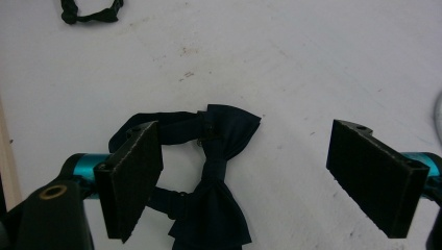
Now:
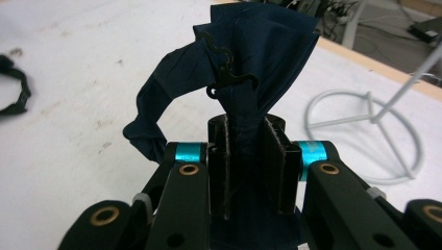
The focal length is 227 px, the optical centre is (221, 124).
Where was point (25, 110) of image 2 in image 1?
[116, 20]
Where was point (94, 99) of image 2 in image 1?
[183, 22]
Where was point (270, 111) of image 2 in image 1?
[387, 85]
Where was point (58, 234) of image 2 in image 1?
hidden
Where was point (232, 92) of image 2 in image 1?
moved
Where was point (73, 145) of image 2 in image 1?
[156, 66]
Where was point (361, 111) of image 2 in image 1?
out of view
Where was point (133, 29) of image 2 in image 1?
out of view
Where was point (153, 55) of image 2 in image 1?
out of view
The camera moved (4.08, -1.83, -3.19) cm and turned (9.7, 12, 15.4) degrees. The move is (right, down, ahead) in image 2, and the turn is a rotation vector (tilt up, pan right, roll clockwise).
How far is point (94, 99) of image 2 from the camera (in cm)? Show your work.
Match in image 1: (183, 22)
Lens distortion: small
Without the rotation = (183, 22) rotated by (-9.7, -12, -15.4) degrees = (114, 80)
Disparity in x = 114 - 94 = 20 px
Pixels from centre = 114 - 221 = -107 px
Depth = (focal length * move right - pixels from centre * move ahead) / disparity = (227 * 4.08 - (-107) * (-3.19)) / 20 = (926.16 - 341.33) / 20 = 584.83 / 20 = 29.2 cm
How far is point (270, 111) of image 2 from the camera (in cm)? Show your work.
Match in image 1: (387, 85)
Lens distortion: small
Without the rotation = (387, 85) rotated by (-9.7, -12, -15.4) degrees = (311, 95)
Disparity in x = 311 - 270 = 41 px
Pixels from centre = 311 - 221 = 90 px
Depth = (focal length * move right - pixels from centre * move ahead) / disparity = (227 * 4.08 - 90 * (-3.19)) / 41 = (926.16 - (-287.1)) / 41 = 1213.26 / 41 = 29.6 cm
